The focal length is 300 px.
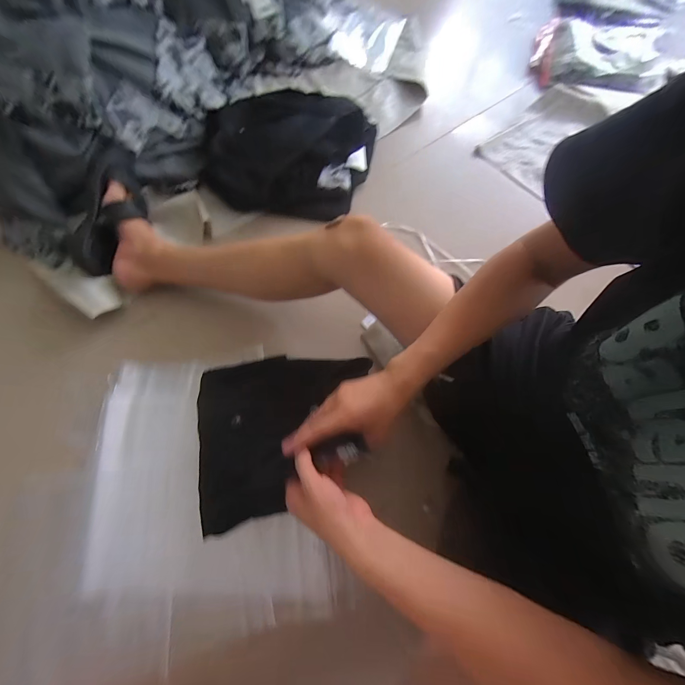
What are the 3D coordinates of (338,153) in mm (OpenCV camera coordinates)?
(-9, -486, 763)

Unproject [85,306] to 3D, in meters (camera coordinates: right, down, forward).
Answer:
(-0.527, -0.074, 0.607)

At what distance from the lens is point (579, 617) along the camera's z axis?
323mm

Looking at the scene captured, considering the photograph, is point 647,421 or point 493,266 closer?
point 647,421

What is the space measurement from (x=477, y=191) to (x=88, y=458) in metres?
1.11

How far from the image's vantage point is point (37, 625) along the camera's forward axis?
42.1 cm

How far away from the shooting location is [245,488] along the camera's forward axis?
0.43 metres

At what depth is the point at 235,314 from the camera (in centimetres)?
64.0

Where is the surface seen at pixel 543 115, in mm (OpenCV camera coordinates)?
(655, -739, 965)

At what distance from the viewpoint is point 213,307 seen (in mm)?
641

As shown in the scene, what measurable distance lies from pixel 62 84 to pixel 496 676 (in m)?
1.11

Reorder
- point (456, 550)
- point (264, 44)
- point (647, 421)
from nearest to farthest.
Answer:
point (647, 421), point (456, 550), point (264, 44)

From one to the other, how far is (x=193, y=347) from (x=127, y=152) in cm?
49.3

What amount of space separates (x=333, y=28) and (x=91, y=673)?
5.813ft

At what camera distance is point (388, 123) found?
909 millimetres

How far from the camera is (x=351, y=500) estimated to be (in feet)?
1.22

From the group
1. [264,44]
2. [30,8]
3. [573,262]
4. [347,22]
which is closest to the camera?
[573,262]

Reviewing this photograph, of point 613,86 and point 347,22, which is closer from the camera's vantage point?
point 613,86

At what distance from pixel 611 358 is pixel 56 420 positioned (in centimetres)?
82.9

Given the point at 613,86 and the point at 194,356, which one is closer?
the point at 194,356

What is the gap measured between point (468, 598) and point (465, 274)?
24.86 inches

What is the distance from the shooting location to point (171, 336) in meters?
0.63

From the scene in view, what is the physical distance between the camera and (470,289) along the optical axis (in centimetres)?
40.7
